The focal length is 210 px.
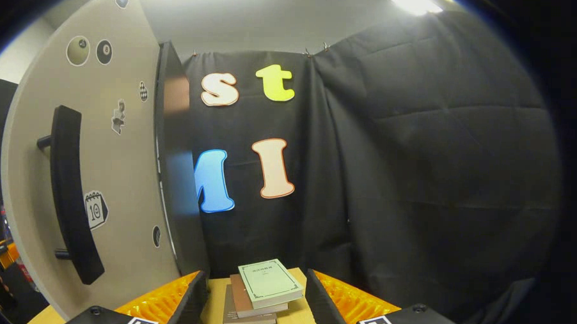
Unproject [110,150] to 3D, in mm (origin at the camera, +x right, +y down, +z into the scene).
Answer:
(-216, -27, 181)

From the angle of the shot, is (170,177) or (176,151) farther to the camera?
(176,151)

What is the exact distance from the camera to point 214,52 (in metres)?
0.975

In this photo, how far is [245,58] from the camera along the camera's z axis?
101.7 centimetres

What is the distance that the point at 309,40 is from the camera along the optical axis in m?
1.206

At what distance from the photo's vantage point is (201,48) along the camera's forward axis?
3.251 feet

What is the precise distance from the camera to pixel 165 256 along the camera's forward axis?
0.937ft

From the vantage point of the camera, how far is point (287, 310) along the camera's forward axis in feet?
1.686

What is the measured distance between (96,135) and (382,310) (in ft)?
1.004

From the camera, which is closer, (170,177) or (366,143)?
(170,177)

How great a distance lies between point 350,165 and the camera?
0.916m

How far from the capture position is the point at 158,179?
0.339m

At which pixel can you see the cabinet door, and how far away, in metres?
[101,166], 0.157 metres

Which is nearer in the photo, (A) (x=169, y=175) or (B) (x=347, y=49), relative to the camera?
(A) (x=169, y=175)

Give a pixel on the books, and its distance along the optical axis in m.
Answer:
(260, 294), 0.490 m

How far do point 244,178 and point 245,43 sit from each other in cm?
99.1

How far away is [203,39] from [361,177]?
130.9cm

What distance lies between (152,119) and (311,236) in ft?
2.937

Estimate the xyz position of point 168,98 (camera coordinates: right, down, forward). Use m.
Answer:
(-0.271, -0.183, 0.399)
